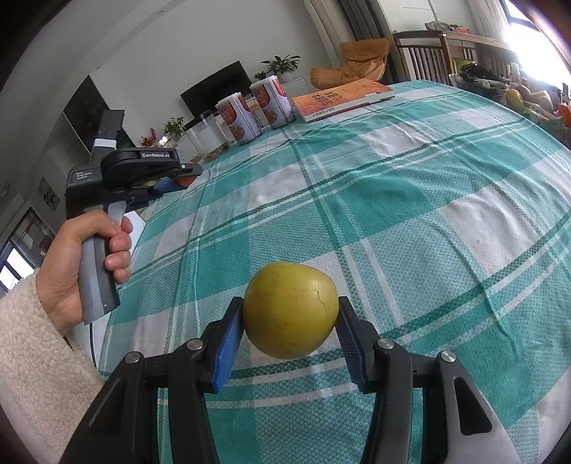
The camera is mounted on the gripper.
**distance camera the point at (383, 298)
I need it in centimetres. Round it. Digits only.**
13

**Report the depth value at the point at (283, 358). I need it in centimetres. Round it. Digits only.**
10

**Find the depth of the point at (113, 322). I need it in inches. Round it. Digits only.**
9

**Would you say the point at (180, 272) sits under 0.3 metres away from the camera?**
Yes

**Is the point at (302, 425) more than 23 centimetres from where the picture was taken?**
No

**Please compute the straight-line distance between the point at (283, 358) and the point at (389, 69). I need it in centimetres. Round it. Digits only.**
257

